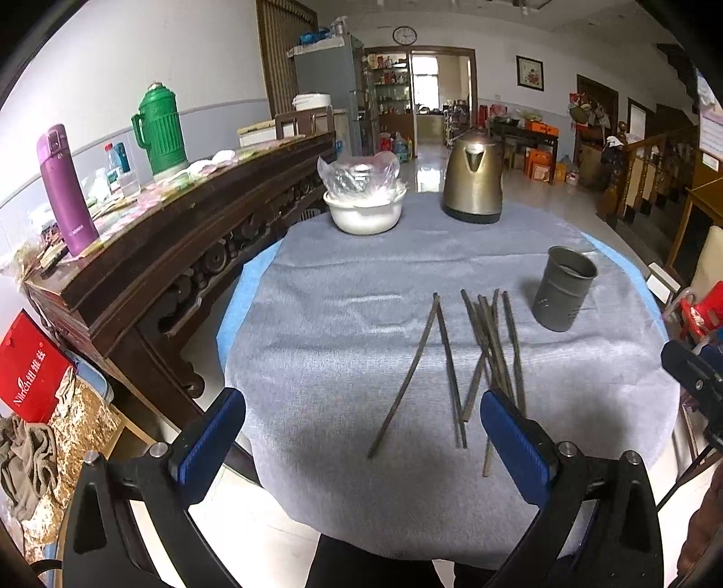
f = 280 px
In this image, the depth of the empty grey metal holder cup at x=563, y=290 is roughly 28.5 cm.
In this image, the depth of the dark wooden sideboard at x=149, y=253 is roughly 30.1 cm.
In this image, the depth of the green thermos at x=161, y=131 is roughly 50.3 cm.
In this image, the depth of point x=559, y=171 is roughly 302.8 cm.
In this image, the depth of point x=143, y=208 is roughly 33.0 cm.
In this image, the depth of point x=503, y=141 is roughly 311.6 cm.
